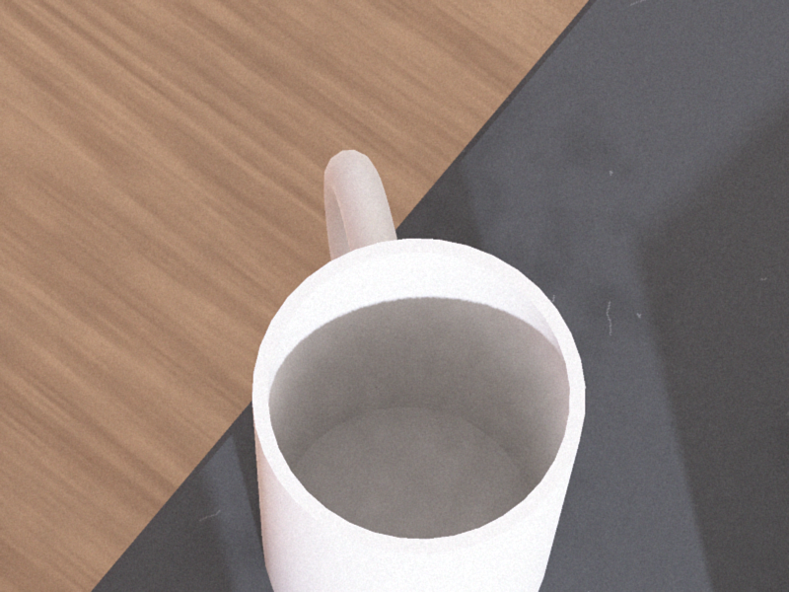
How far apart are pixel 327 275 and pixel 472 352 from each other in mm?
60

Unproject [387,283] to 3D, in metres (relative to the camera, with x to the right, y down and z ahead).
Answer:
(-0.002, -0.003, 0.603)

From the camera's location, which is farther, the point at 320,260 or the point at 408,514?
the point at 320,260

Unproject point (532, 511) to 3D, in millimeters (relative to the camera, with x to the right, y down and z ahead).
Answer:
(27, 42, 570)

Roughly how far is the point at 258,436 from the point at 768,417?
158 millimetres

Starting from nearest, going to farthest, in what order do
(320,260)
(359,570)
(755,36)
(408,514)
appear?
(359,570) < (408,514) < (755,36) < (320,260)

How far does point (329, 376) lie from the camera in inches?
25.24

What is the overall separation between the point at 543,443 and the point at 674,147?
106mm

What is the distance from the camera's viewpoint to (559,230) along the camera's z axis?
0.70 meters

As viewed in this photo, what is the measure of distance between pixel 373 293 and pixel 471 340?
3.2cm

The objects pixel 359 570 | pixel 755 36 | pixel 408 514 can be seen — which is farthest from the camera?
pixel 755 36

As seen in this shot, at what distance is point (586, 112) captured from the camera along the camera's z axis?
71.1 cm

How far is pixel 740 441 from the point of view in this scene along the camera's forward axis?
682 millimetres

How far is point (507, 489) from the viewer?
0.67 m

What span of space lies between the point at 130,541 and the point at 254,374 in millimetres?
732

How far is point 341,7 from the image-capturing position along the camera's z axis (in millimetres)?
1394

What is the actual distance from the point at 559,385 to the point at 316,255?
0.76 metres

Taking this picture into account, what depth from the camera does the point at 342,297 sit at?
60.1 centimetres

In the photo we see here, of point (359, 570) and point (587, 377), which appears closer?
point (359, 570)

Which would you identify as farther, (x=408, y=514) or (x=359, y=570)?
(x=408, y=514)

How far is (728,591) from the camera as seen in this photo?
0.67 metres

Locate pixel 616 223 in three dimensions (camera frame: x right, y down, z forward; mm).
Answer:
(53, -17, 701)

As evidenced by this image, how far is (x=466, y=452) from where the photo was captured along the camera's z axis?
2.216 ft
